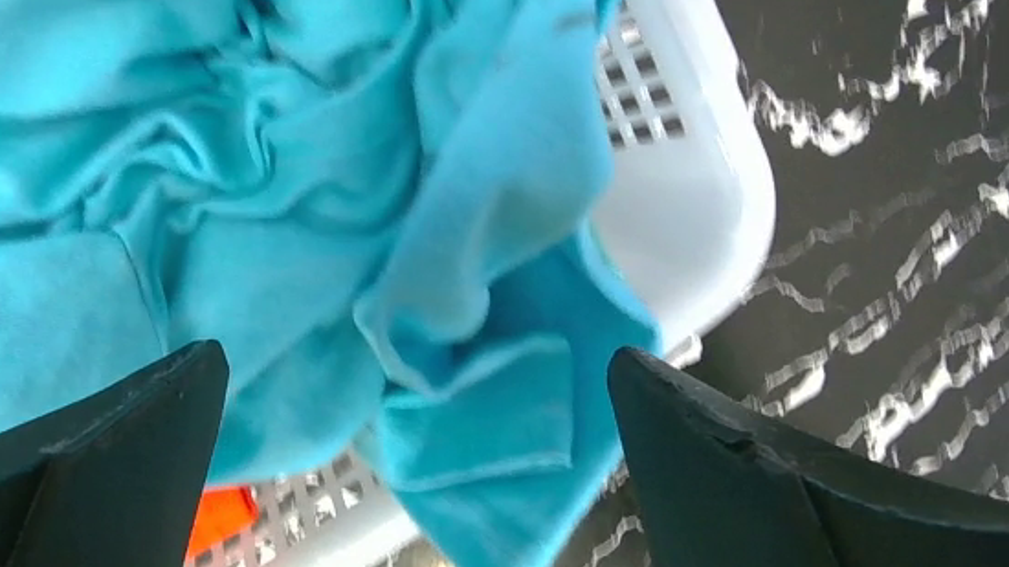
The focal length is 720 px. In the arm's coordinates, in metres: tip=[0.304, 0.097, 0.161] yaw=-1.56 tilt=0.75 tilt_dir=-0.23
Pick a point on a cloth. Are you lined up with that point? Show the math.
Cloth: at (250, 90)
Going straight down, the gripper lands at: (338, 271)
Offset right in the picture ≈ -0.032 m
Offset up in the picture ≈ 0.060 m
Picture right, in the arm's axes = (cos(yaw), sin(yaw)) = (cos(-1.56), sin(-1.56)) = (0.011, -1.000)
Picture up, in the arm's axes = (-sin(yaw), cos(yaw)) = (1.000, 0.011)
Move = offset right × picture right + offset up × picture up = -0.032 × (0.011, -1.000) + 0.060 × (1.000, 0.011) = (0.060, 0.033) m
Target = tip + move = (0.304, 0.097) + (0.060, 0.033) = (0.364, 0.130) m
Length of the move = √(0.060² + 0.033²) = 0.068 m
Lined up (within 0.02 m)? 0.068 ≥ 0.02, so no
